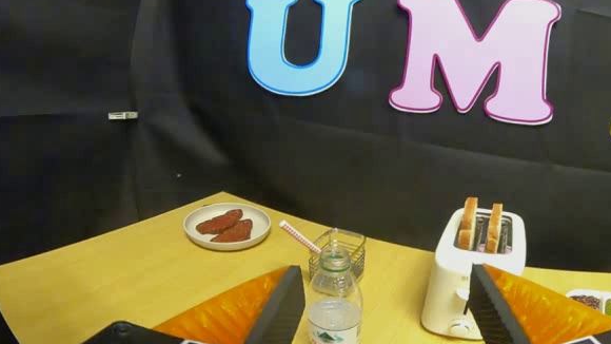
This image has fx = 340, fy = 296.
spatial distance the plate at (228,226) to the small tray at (603,299)	784 millimetres
closest to lens, the striped straw at (299,237) or the plate at (228,226)	The striped straw
the toaster at (450,279) depth estimate	387 millimetres
